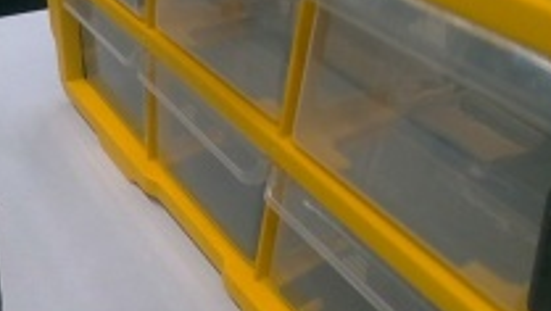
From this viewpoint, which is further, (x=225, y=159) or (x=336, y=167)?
(x=225, y=159)

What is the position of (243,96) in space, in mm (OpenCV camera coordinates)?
(-15, -28, 269)

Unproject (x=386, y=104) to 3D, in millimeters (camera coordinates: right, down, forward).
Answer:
(37, -18, 203)

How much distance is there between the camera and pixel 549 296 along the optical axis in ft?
0.311

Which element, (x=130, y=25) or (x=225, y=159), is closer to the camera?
(x=225, y=159)

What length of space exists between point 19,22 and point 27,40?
46mm

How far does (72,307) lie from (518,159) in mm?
243

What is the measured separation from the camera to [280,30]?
0.236 m

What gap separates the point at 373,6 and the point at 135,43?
0.185m

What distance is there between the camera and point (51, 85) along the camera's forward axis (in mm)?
483

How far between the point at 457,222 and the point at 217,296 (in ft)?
0.572

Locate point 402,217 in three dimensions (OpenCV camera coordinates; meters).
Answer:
(0.044, 0.022, 0.210)

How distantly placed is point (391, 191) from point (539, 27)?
7.6 centimetres

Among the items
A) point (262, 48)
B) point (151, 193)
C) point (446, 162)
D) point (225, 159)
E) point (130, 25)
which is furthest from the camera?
point (151, 193)

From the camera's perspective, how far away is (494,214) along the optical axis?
18.1 cm

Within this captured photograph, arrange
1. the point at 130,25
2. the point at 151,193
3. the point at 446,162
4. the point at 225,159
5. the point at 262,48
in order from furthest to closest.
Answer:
the point at 151,193
the point at 130,25
the point at 225,159
the point at 262,48
the point at 446,162

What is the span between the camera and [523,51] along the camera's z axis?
16.1 cm

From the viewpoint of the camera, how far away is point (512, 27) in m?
0.159

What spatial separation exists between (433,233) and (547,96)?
2.44 inches

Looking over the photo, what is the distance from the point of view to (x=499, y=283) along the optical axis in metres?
0.184

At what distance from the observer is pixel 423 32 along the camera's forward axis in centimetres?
18.0

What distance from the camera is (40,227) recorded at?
35.1 cm
